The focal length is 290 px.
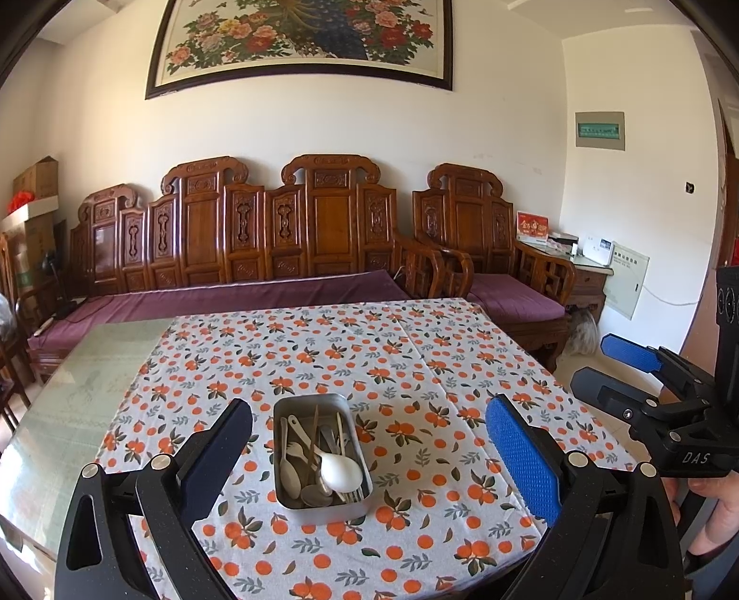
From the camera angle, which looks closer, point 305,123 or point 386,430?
point 386,430

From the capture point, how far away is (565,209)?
5.928 feet

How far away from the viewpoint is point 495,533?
0.890 ft

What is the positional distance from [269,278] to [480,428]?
4.210 ft

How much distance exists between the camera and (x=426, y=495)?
1.124 feet

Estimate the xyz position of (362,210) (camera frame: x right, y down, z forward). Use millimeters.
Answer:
(-38, -479, 1511)

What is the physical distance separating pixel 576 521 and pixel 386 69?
1849 millimetres

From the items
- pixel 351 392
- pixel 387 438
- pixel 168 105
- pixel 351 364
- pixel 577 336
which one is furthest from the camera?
pixel 577 336

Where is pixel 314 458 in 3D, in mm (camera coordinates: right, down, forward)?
(-82, 234, 382)

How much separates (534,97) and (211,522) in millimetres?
2558

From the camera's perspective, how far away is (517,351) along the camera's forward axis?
70.4 cm

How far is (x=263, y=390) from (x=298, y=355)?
13.8cm

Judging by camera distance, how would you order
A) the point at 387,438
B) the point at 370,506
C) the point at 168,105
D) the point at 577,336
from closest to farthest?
the point at 370,506 < the point at 387,438 < the point at 168,105 < the point at 577,336

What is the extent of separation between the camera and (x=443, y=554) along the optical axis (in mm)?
252

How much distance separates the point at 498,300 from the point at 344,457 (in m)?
1.080

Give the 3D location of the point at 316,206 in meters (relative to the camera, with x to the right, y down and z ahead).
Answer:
(-0.277, -0.494, 1.461)

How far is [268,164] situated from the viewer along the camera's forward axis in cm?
139.1

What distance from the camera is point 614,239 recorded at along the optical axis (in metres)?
1.400

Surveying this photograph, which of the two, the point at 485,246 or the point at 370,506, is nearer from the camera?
the point at 370,506

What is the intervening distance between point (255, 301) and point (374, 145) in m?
1.049

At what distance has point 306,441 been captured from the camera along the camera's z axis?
1.350 ft

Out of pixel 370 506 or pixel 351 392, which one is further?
pixel 351 392

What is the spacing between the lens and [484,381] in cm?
59.4
